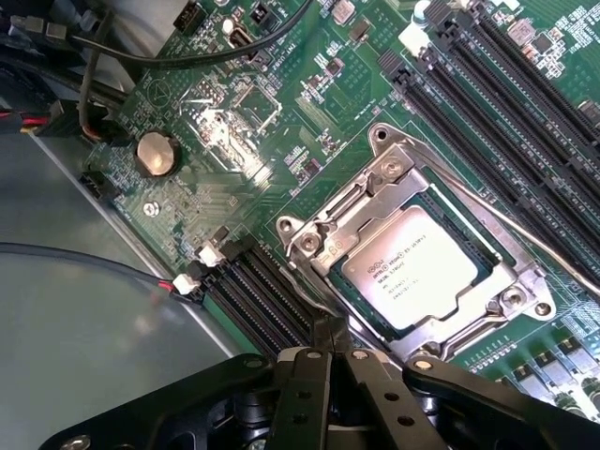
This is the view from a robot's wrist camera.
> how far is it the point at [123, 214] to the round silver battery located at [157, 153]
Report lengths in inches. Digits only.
1.6
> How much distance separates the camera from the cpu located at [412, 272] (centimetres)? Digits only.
14.8
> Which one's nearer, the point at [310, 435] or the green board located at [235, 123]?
point at [310, 435]
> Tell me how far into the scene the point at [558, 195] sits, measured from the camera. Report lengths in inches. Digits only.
5.2
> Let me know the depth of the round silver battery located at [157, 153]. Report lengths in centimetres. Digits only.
17.0
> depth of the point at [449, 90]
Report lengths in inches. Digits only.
5.3
